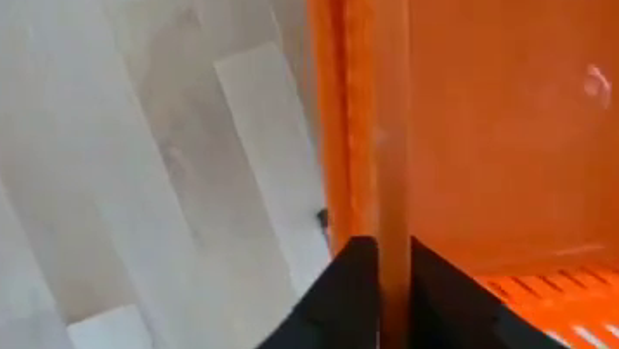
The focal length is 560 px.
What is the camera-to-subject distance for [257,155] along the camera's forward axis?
0.34 m

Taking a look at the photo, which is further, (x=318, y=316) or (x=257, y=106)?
(x=257, y=106)

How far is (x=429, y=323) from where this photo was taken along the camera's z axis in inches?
3.13

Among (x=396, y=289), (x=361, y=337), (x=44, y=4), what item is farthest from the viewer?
(x=44, y=4)

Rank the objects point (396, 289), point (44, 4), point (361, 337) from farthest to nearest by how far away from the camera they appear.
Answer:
point (44, 4), point (396, 289), point (361, 337)

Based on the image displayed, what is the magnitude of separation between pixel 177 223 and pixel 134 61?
0.322 ft

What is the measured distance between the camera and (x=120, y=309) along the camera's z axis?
0.35m

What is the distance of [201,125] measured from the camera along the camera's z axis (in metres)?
0.33

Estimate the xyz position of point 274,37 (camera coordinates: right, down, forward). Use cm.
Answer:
(-2.0, -8.0, 32.7)

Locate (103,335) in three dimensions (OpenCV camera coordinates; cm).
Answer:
(-12.8, 10.1, 35.4)

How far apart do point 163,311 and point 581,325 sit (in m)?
0.26

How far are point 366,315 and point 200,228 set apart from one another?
0.28 meters

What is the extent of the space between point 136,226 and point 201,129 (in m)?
0.07

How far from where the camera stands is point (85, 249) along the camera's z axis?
1.125 ft

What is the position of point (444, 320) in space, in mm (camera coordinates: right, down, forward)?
(18, 19, 73)

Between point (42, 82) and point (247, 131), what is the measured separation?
4.68 inches

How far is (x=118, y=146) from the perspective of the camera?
33.3 cm

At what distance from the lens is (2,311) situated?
0.35 m

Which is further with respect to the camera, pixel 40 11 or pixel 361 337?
pixel 40 11

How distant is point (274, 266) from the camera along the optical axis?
35.3 centimetres

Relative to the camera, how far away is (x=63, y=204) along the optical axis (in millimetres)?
337

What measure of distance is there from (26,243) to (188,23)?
6.40 inches

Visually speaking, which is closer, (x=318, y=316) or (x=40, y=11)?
(x=318, y=316)
